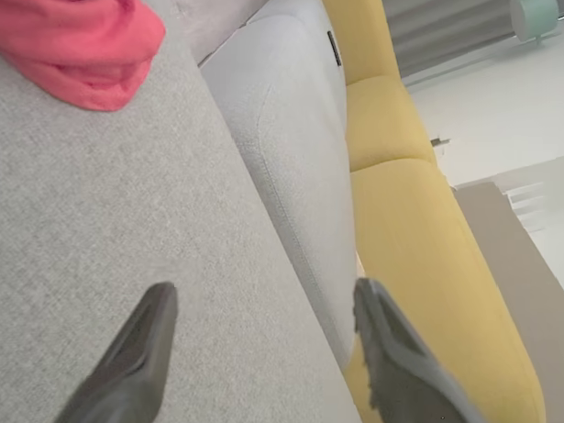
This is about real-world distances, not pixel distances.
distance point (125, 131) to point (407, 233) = 46.5 in.
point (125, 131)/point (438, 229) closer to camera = Point (125, 131).
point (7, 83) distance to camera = 6.9 in.
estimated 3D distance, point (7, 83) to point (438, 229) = 49.8 in.
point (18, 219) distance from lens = 6.3 in.
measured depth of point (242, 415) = 10.5 in.
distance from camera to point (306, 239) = 29.7 in.
